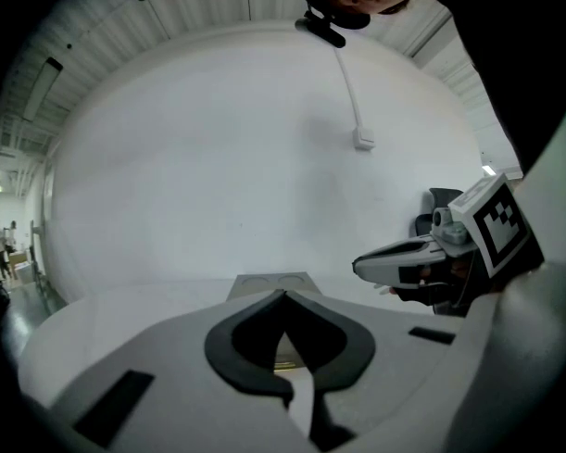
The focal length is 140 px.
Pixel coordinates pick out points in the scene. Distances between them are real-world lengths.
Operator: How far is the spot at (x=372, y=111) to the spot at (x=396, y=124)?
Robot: 163 millimeters.
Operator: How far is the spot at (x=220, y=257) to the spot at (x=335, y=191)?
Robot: 537 millimeters.
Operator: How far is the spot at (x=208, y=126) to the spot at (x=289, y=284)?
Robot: 745 millimeters.
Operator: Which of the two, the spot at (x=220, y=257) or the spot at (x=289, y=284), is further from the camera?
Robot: The spot at (x=220, y=257).
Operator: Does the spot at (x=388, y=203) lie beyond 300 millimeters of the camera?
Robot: Yes.
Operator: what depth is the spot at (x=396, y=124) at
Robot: 542 millimeters.
